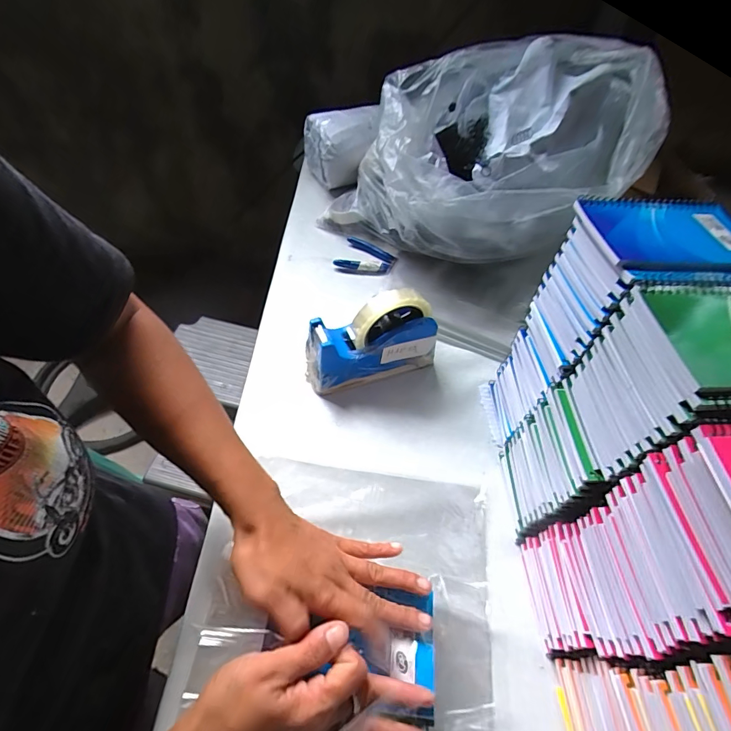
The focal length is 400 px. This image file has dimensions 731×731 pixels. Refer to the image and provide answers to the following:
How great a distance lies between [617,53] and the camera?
50.8 cm

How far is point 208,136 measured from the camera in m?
1.096

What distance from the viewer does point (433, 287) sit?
64.6cm

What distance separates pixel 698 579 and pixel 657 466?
61mm

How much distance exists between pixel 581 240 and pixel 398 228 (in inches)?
13.14

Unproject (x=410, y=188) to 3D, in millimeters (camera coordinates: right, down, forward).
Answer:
(60, -234, 533)

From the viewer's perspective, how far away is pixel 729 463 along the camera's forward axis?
207 millimetres

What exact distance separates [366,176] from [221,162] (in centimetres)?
66.4

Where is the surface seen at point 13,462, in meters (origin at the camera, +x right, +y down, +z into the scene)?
(-0.171, 0.047, 0.195)

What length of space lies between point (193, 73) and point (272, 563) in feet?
3.699

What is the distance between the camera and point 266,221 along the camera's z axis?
4.019 ft

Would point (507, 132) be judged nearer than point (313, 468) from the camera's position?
No

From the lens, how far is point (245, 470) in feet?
1.059

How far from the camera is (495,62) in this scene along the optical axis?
55.8cm

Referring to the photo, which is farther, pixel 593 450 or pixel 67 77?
pixel 67 77

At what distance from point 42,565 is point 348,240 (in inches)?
23.05

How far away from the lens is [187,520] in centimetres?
60.1

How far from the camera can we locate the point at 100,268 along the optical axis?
28.0 cm

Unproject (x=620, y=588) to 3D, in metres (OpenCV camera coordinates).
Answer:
(0.179, 0.156, 0.282)

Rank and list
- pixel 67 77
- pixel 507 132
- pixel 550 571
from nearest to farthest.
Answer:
pixel 550 571 < pixel 507 132 < pixel 67 77

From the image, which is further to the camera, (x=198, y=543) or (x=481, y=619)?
(x=198, y=543)

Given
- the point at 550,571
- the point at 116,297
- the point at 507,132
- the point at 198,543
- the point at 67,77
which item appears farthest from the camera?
the point at 67,77

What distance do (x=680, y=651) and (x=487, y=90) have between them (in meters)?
0.615
